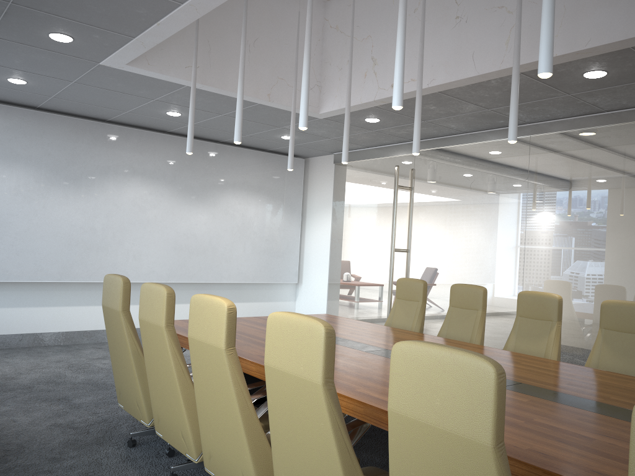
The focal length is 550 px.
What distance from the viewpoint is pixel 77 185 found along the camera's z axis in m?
8.29

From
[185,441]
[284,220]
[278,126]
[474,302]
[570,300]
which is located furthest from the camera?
[284,220]

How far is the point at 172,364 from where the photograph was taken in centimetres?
351

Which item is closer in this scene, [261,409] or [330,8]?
[261,409]

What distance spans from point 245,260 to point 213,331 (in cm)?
723

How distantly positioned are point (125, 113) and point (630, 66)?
21.0 feet

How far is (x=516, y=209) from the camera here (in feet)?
24.3

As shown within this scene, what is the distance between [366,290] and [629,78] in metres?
5.38

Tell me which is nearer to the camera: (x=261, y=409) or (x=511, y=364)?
(x=261, y=409)

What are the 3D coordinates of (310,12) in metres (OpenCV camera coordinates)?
(-0.05, -1.77, 4.31)

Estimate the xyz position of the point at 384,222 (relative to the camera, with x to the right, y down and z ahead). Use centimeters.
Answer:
(114, -26, 930)

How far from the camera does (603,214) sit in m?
6.52

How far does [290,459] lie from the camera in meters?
2.58

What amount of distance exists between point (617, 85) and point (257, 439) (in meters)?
4.95

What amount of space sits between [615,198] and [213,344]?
5409mm

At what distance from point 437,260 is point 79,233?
5454mm

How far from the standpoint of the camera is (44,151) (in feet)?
26.2

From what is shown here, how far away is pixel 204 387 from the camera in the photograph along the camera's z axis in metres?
3.18

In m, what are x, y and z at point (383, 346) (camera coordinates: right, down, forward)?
(0.56, 0.93, 4.68)

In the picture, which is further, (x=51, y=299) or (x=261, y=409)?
(x=51, y=299)

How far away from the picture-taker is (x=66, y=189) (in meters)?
8.20

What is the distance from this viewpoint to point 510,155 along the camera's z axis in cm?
752

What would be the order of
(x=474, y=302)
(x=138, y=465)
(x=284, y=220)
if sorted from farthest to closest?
(x=284, y=220) > (x=474, y=302) > (x=138, y=465)
